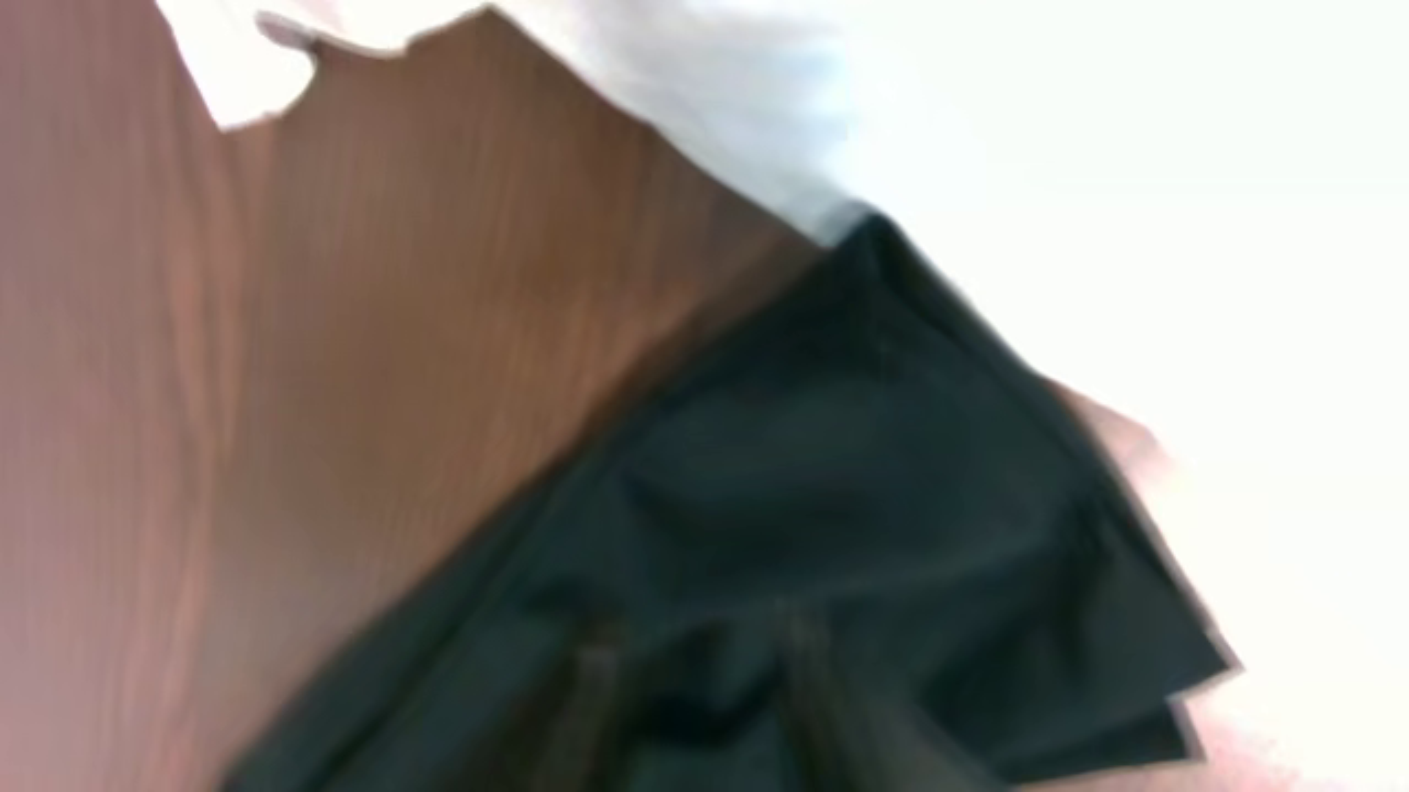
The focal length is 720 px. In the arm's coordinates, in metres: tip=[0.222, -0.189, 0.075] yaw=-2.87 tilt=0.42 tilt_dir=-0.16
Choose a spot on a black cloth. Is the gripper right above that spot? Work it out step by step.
Black cloth: pixel (837, 460)
Where the gripper would land: (834, 451)
Offset right in the image ≈ 0.000 m
Offset up in the image ≈ -0.002 m
Image right, in the arm's axes = (cos(yaw), sin(yaw)) = (cos(-2.87), sin(-2.87)) = (-0.963, -0.268)
Image up, in the arm's axes = (-sin(yaw), cos(yaw)) = (0.268, -0.963)
Move = offset right × image right + offset up × image up = 0.000 × (-0.963, -0.268) + (-0.002) × (0.268, -0.963) = (-0.001, 0.002) m
Target = tip + move = (0.222, -0.189) + (-0.001, 0.002) = (0.221, -0.187) m
Length of the move = √((-0.001)² + 0.002²) = 0.002 m
Lined up (within 0.02 m)? 0.002 < 0.02, so yes
